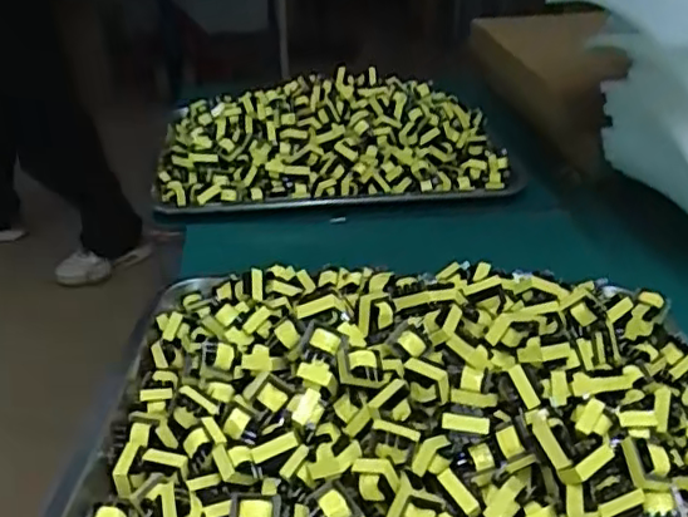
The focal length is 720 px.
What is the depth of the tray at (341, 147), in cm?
78.4
